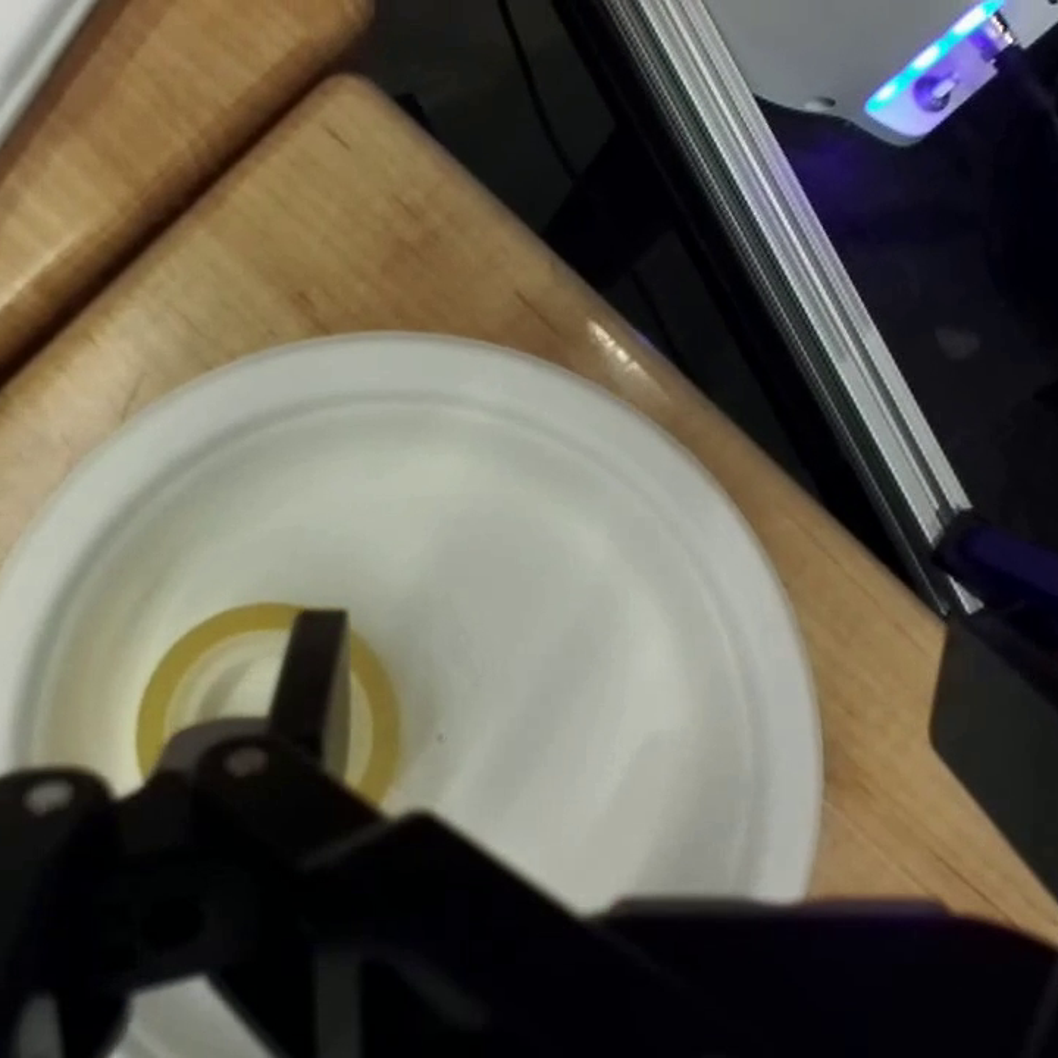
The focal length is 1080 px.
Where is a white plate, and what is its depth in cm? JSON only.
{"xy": [390, 475], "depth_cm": 20.4}
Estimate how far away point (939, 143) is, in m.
0.471
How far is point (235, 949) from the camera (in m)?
0.114
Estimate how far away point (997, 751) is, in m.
0.142
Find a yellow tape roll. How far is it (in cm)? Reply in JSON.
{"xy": [252, 619], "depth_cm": 20.0}
